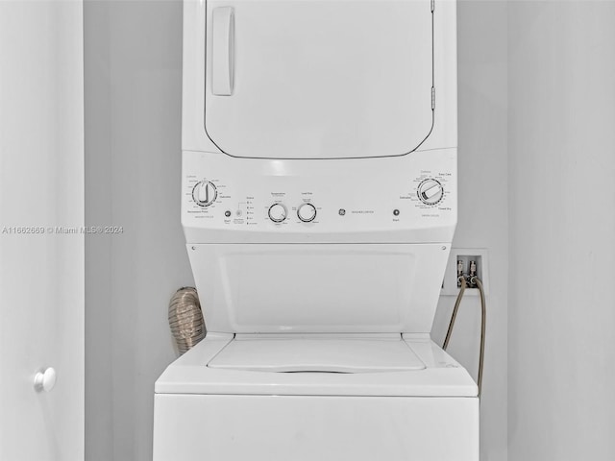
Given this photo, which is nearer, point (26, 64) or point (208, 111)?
point (26, 64)

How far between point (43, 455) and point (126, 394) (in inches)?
25.9

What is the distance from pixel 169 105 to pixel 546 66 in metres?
0.99

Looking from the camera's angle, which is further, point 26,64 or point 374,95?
point 374,95

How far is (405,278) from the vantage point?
4.18 feet

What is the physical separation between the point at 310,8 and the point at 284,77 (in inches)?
6.6

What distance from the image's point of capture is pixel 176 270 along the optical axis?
158 cm

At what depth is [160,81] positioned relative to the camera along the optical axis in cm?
158

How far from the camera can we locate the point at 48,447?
0.96m

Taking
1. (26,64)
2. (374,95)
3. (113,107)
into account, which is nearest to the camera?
(26,64)

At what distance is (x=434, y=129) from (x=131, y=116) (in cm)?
87

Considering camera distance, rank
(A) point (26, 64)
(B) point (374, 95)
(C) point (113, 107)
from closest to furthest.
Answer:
(A) point (26, 64)
(B) point (374, 95)
(C) point (113, 107)

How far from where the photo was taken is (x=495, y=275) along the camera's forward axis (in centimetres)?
155

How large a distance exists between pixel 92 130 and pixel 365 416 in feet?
3.73

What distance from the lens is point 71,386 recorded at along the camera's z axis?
1039mm

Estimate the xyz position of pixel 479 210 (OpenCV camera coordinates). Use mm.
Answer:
(484, -55, 1552)

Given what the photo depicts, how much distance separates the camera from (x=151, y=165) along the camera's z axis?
1.58 m

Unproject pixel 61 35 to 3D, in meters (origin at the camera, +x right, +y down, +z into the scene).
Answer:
(-0.44, -0.35, 1.00)

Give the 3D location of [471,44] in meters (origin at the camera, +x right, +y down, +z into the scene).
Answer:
(0.46, -0.52, 1.55)

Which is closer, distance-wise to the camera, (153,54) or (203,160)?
(203,160)

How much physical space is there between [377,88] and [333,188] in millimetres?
239

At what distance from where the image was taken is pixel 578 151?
43.5 inches

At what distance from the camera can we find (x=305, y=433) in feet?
2.99
